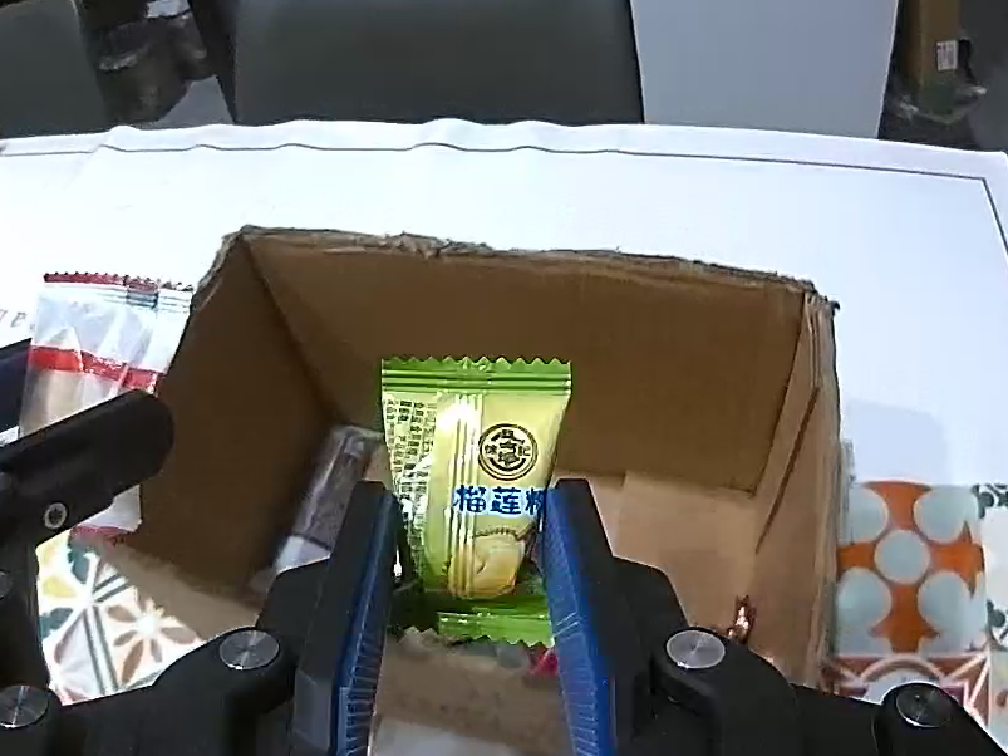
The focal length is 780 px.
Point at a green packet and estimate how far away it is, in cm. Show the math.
Location: (473, 430)
Opposite edges: (469, 637), (476, 359)
Size in pixels = sqrt((476 - 469)^2 + (637 - 359)^2) = 278 px
True size: about 4.4 cm
Depth = focal length * true size / size in pixels = 780 * 4.4 / 278 = 12.3 cm
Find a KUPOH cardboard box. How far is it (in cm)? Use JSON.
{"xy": [704, 413], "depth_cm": 30.6}
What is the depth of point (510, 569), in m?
0.114
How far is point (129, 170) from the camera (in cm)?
66.0
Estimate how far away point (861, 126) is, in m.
1.304
